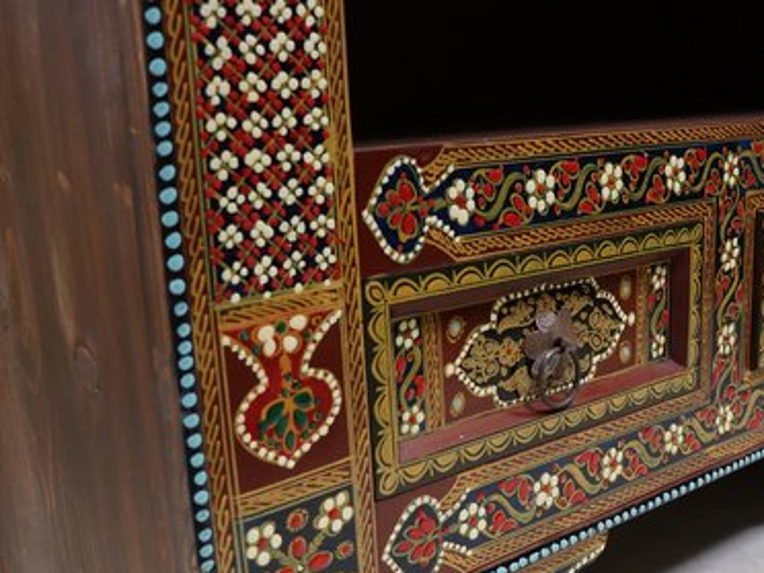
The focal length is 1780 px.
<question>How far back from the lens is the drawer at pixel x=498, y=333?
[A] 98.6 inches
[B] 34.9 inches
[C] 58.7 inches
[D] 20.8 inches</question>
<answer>C</answer>
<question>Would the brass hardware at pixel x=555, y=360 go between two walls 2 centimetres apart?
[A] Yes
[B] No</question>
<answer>B</answer>
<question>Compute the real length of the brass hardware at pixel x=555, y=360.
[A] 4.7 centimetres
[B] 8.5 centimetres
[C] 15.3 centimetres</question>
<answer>B</answer>
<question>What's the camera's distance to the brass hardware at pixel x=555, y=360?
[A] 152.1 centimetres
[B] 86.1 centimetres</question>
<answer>A</answer>
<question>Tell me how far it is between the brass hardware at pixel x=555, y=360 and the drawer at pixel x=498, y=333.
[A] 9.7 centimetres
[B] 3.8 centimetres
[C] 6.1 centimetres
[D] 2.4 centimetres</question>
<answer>C</answer>
